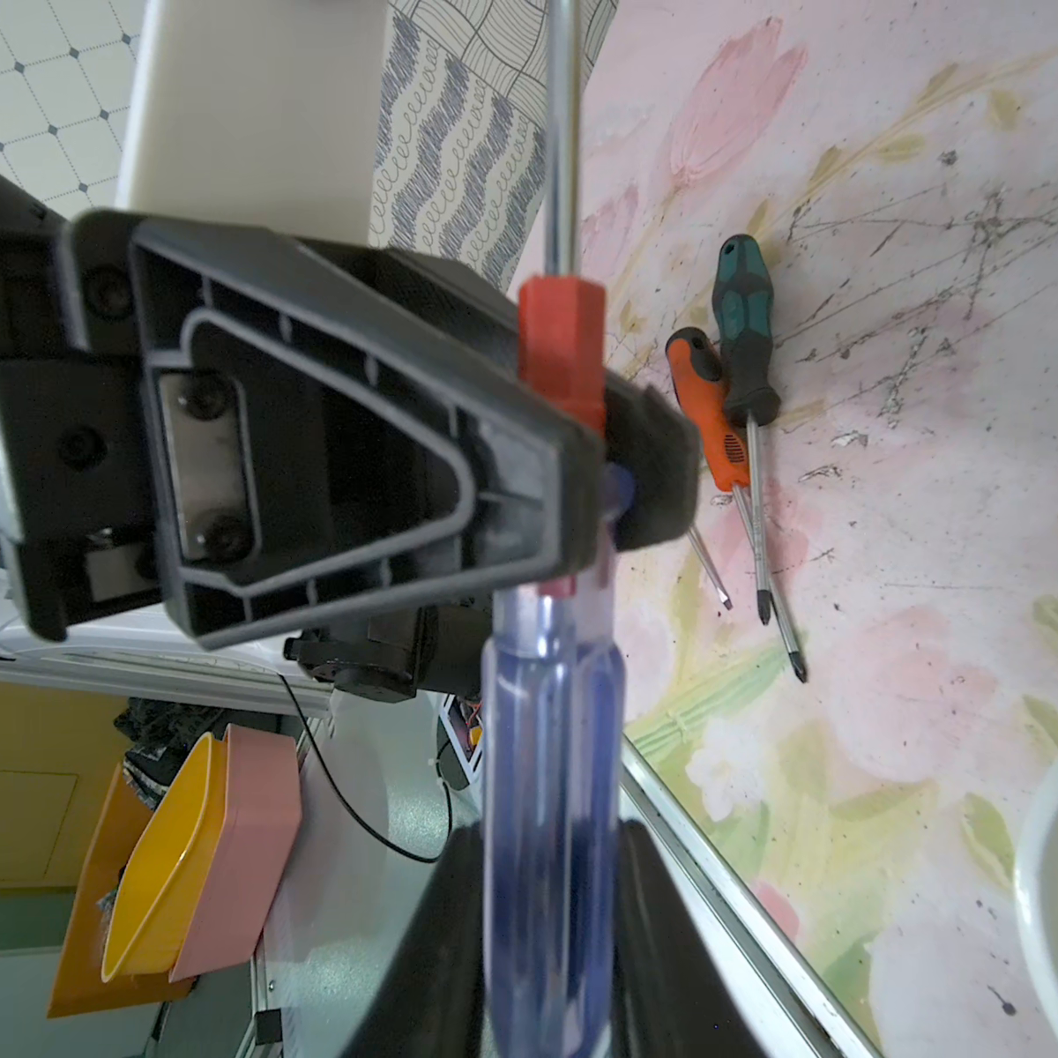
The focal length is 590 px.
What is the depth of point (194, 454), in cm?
9.9
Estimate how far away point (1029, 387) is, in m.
0.23
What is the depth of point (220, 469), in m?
0.10
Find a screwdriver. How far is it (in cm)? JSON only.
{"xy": [740, 277], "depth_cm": 32.5}
